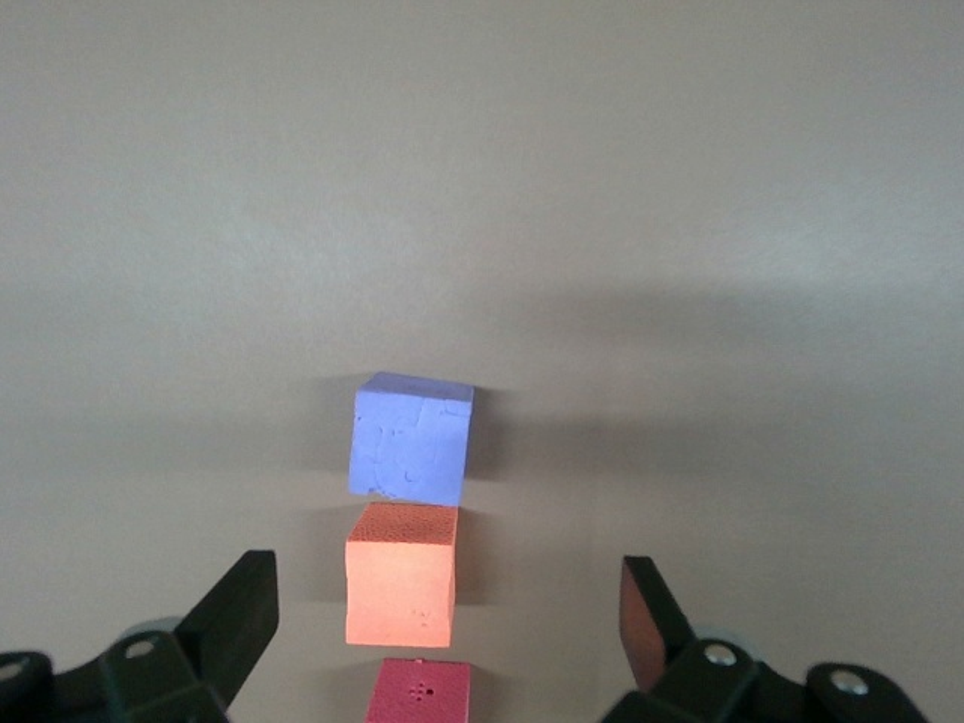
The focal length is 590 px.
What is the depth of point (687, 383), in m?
0.365
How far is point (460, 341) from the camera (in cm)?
36.3
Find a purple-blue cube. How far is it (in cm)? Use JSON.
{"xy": [410, 437], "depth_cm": 31.4}
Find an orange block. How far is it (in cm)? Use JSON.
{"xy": [402, 573], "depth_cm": 32.3}
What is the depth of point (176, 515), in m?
0.382
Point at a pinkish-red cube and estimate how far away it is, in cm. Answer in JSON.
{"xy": [417, 692], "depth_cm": 36.7}
